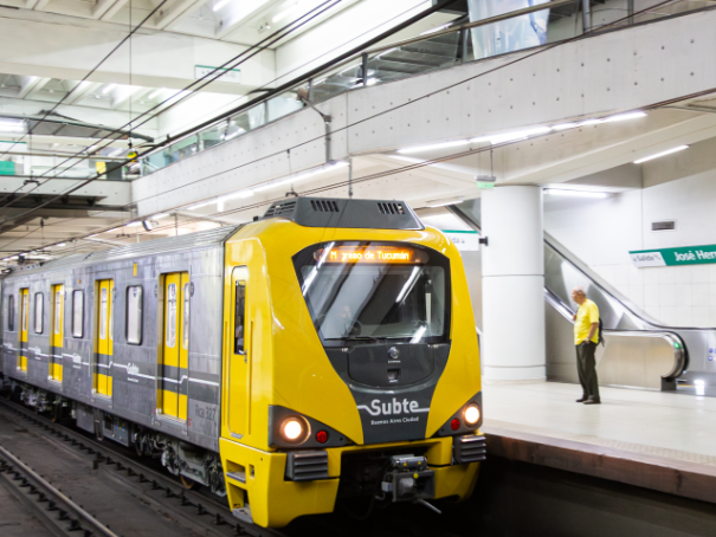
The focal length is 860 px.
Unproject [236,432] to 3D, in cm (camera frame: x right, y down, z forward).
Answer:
(-97, 132, 689)

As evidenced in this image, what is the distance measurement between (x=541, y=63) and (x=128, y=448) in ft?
25.0

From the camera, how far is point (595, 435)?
819 cm

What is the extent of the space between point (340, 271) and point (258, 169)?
10.7m

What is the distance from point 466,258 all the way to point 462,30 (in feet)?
23.9

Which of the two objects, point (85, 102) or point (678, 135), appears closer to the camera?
point (678, 135)

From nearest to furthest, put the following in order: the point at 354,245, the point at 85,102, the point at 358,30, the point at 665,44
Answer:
1. the point at 354,245
2. the point at 665,44
3. the point at 358,30
4. the point at 85,102

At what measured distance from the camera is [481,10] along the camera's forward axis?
13877 millimetres

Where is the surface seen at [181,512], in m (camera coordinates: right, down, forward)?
(-1.73, 2.41, 8.48)

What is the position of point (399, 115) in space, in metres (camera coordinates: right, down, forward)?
(0.67, -2.40, 13.68)

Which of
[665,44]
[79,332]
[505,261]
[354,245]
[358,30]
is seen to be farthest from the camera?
[358,30]

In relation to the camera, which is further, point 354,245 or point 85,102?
point 85,102

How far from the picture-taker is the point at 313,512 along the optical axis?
648 cm

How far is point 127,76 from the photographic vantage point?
1909 centimetres

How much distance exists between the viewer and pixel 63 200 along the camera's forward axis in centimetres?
2486

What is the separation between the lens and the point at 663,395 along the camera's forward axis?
12115 millimetres

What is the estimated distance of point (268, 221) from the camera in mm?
6960

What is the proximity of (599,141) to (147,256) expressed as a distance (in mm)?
6659

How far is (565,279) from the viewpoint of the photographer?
16.1m

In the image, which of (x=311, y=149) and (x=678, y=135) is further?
(x=311, y=149)

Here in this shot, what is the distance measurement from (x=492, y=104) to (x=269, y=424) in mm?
7119

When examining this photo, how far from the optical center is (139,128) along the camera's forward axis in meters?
28.9

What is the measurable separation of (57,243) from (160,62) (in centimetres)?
1571
